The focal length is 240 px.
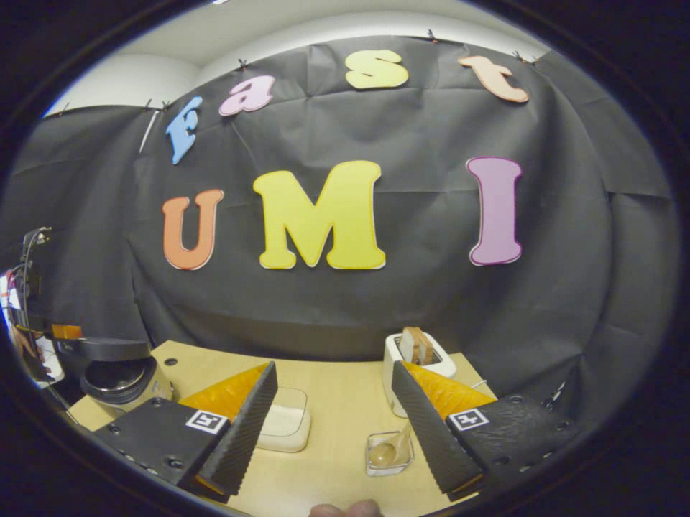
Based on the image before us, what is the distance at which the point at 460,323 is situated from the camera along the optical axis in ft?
1.867

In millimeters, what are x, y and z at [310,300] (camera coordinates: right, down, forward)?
(-93, 126, 621)

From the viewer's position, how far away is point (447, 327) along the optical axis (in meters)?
0.575

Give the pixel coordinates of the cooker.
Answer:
(114, 373)

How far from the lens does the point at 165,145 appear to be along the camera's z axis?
0.710 metres

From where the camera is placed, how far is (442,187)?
0.513m

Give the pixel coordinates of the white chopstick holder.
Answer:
[389, 455]

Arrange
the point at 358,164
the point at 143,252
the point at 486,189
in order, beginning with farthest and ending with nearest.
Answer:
the point at 143,252
the point at 358,164
the point at 486,189

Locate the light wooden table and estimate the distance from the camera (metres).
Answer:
(334, 387), 0.538 metres

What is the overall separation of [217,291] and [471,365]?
0.867 metres

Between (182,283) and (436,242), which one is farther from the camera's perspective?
(182,283)

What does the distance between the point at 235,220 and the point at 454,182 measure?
621 mm

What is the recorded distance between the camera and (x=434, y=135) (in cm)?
51.2

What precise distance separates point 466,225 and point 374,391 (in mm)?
516

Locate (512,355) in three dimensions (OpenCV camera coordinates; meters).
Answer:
(0.514, 0.308, 0.522)

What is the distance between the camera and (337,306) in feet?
1.987

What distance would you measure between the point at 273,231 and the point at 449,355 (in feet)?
2.193

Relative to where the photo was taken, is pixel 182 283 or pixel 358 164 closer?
pixel 358 164

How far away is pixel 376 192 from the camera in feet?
1.805

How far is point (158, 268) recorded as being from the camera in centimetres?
74.2
